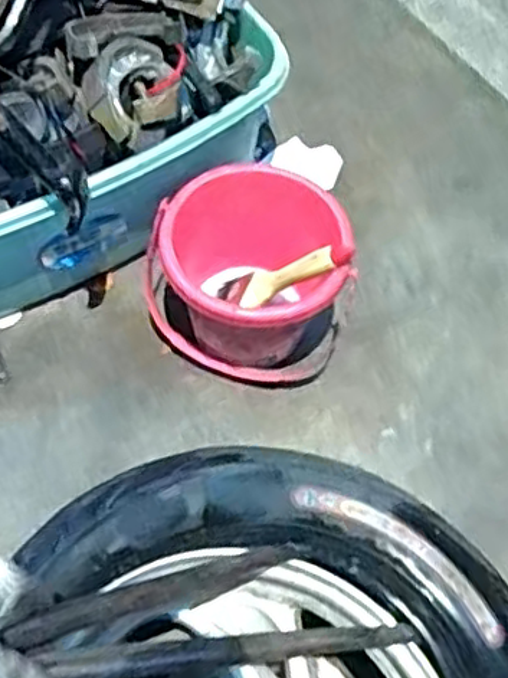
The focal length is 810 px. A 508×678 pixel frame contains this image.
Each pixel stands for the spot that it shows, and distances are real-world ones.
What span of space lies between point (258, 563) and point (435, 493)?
0.780ft

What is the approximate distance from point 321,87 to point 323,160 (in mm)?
115

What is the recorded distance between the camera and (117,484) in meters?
0.53

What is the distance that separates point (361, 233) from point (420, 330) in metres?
0.12

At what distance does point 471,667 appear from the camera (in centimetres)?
44.8

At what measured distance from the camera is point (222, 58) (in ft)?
2.37

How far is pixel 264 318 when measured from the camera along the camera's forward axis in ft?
2.01

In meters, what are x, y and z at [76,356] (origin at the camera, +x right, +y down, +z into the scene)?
(-0.158, 0.015, 0.725)

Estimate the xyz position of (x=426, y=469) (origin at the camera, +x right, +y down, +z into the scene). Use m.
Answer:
(0.146, 0.110, 0.682)

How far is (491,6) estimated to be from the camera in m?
1.05

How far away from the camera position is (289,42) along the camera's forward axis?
939mm

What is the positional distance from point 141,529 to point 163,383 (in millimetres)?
229

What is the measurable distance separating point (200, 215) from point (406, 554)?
0.35 metres

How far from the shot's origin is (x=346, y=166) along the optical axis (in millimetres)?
860

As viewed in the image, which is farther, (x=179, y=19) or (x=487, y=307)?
(x=487, y=307)

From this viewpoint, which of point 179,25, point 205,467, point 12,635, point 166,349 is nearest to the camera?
point 12,635

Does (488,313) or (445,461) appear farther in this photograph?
(488,313)

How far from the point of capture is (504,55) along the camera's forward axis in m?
0.99

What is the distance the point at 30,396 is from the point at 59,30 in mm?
303

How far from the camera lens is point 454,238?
2.682 feet

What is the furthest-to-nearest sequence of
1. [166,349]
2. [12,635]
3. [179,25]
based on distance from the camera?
[166,349] → [179,25] → [12,635]

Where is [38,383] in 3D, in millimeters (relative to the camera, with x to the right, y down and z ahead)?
(-188, 38, 708)

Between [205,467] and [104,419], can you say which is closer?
[205,467]
